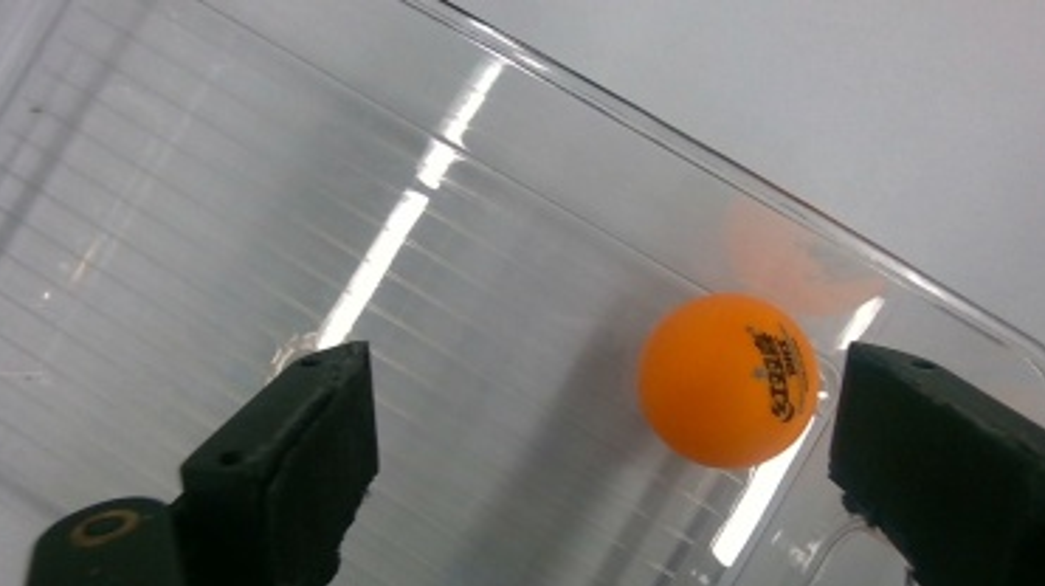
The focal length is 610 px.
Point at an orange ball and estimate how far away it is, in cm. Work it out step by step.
Location: (728, 378)
Endpoints: (665, 317), (790, 443)
Apparent size = sqrt((790 - 665)**2 + (443 - 317)**2) = 177 px
Actual size ~ 4.1 cm
Depth = focal length * actual size / apparent size = 610 * 4.1 / 177 = 14.1 cm
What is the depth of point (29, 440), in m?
0.183
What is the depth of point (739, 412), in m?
0.137
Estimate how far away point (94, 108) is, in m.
0.184
